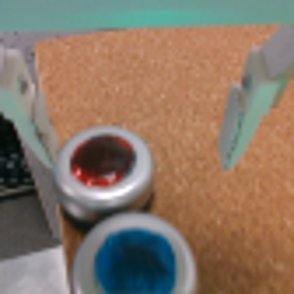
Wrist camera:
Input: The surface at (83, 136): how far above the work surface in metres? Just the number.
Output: 0.040
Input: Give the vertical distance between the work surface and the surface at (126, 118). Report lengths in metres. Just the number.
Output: 0.000
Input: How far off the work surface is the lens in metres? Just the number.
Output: 0.228
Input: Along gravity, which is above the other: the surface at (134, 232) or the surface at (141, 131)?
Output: surface at (134, 232)
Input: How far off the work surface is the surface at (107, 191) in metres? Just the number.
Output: 0.037
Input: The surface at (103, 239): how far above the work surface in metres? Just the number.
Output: 0.041
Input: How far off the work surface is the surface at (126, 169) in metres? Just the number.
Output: 0.040
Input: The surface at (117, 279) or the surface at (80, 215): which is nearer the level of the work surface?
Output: surface at (80, 215)
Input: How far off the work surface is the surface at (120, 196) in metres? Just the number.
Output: 0.035
